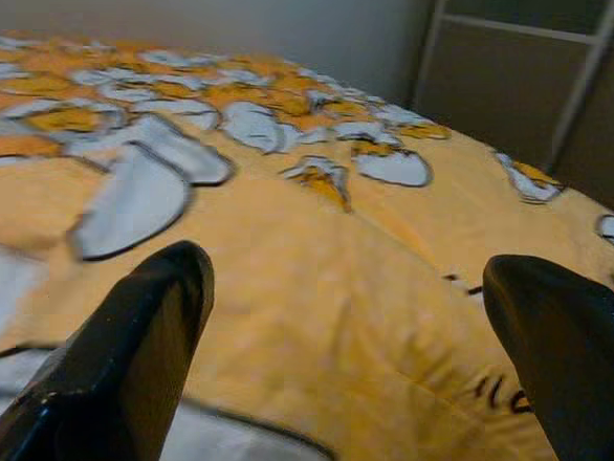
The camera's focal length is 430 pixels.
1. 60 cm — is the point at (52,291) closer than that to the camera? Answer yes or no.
Yes
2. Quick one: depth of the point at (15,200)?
Approx. 39.5 cm
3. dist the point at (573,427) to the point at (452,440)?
Approx. 32.3 cm
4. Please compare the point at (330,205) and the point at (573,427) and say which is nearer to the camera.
The point at (573,427)
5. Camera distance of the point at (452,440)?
Approx. 35.4 cm
